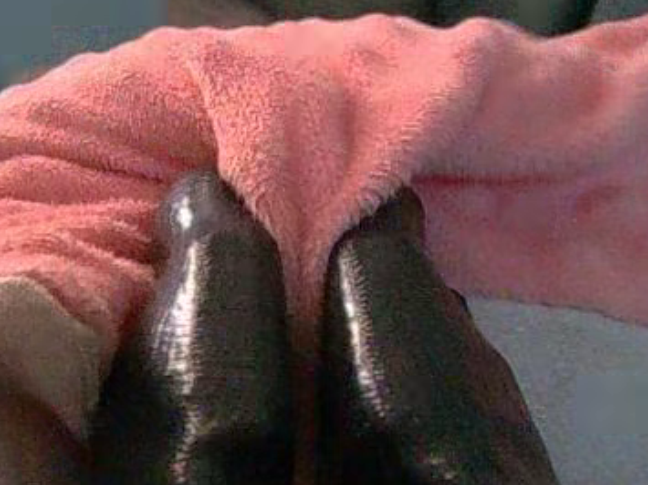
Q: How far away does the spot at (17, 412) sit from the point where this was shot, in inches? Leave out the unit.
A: 2.5
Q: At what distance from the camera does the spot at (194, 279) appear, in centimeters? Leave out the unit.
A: 6.7
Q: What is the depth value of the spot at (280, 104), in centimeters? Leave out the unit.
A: 9.4
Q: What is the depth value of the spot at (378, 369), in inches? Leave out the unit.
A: 2.5
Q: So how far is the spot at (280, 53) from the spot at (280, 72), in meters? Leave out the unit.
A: 0.008
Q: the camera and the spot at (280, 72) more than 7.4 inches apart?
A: No.
